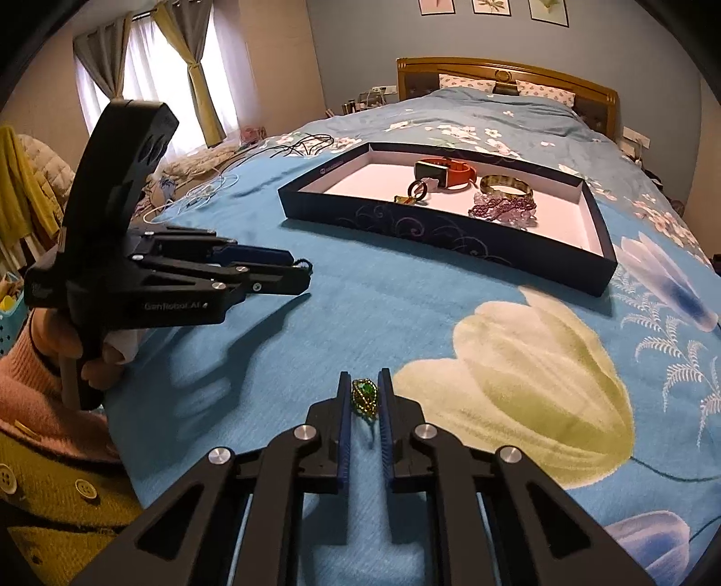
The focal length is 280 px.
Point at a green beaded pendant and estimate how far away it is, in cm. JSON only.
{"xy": [364, 389], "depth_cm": 12.7}
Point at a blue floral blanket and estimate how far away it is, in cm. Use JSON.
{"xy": [594, 377], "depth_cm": 10.9}
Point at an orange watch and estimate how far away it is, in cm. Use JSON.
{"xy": [451, 173], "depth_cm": 25.6}
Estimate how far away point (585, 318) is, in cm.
13.6
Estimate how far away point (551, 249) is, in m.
0.15
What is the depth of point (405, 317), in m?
0.16
